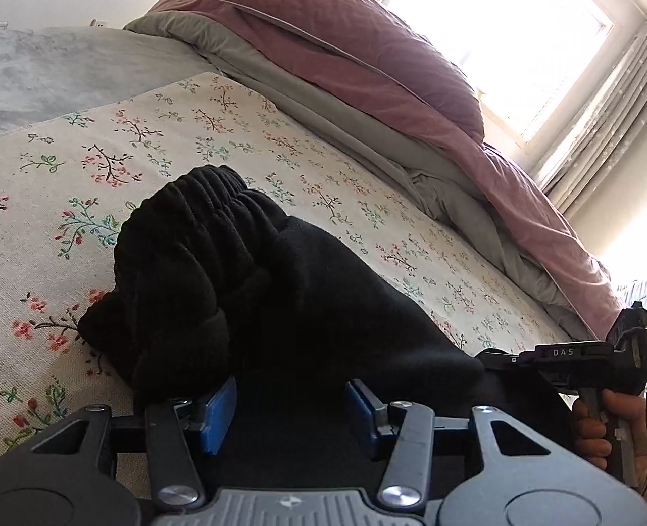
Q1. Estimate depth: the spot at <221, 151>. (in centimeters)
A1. Approximately 37.0 cm.

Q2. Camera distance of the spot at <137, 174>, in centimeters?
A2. Estimated at 25.4 cm.

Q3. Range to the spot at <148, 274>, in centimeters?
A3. About 10.4 cm from the camera.

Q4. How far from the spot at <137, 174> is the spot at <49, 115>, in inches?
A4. Approximately 4.3 in.

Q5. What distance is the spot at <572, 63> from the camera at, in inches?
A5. I'd estimate 77.4 in.

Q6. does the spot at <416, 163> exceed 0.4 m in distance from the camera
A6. yes

